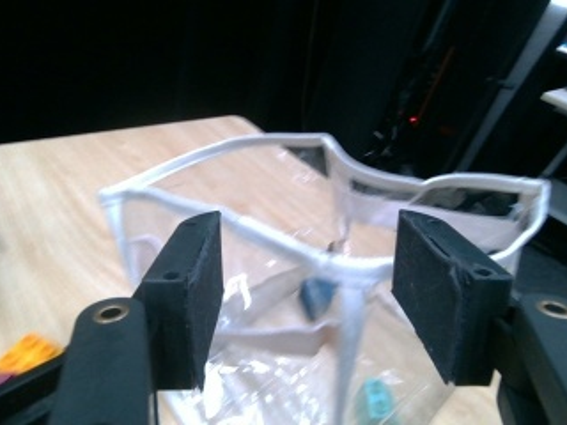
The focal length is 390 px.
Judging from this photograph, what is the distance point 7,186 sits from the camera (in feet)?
1.392

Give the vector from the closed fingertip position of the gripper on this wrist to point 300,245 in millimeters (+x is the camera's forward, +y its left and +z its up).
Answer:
(62, 0, -8)

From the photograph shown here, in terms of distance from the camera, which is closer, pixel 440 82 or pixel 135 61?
pixel 135 61

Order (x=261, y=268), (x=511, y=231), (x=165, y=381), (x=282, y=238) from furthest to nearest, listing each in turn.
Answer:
(x=261, y=268)
(x=511, y=231)
(x=282, y=238)
(x=165, y=381)

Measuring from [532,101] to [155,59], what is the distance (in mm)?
1635

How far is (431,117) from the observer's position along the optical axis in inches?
79.60

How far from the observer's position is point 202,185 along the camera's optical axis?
523mm

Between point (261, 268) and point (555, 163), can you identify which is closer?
point (261, 268)

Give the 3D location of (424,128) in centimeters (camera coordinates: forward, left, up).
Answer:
(205.7, -74.9, 44.8)

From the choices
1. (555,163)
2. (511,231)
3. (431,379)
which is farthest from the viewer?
(555,163)

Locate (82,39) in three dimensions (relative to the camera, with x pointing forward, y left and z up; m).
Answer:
(1.178, 0.624, 0.536)

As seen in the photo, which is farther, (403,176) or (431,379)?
(403,176)

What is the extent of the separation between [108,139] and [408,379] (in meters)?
0.493

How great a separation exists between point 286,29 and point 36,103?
0.913 m

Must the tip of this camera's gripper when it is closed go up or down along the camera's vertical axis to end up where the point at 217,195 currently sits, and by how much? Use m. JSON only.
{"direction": "up", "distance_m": 0.029}

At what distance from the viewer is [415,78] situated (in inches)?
78.51

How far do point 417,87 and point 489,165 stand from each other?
0.541 metres

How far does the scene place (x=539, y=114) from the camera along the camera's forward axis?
1753mm

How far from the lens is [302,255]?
17.2 centimetres

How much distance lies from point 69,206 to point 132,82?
1.094 metres

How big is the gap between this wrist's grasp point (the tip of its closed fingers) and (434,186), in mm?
208

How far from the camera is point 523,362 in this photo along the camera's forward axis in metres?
0.062

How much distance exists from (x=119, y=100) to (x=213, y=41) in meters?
0.422

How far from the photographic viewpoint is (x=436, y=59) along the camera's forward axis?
6.429 feet

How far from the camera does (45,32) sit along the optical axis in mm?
1101

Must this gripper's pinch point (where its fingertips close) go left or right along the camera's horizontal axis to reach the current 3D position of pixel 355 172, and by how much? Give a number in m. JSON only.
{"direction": "right", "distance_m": 0.045}

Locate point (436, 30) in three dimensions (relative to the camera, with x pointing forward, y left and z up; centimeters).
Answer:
(188.3, -74.9, 88.7)
